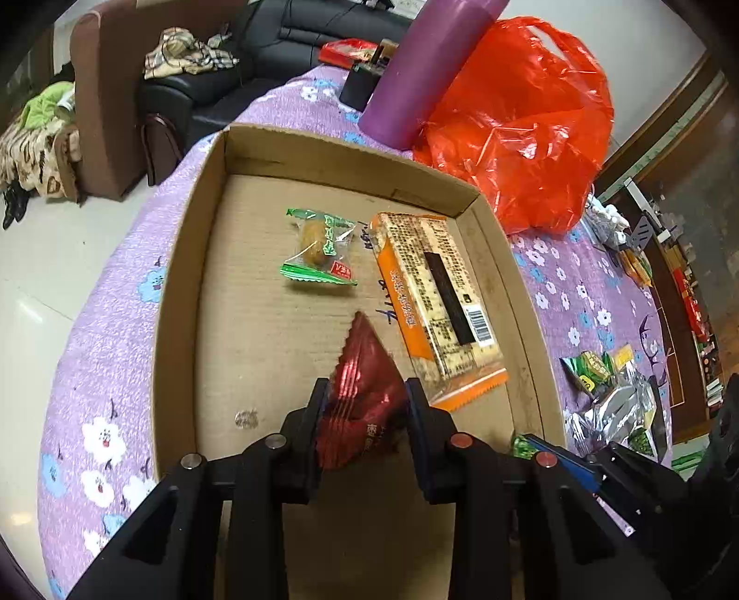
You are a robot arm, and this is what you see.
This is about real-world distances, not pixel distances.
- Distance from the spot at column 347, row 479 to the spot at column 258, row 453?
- 69 mm
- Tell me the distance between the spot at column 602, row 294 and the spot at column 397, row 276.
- 352 mm
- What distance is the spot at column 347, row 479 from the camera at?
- 118 mm
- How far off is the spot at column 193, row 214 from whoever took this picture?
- 116 mm
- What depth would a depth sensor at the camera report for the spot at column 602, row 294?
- 310 mm
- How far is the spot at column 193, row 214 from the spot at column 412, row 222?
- 130 mm
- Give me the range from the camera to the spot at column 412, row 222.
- 179 mm
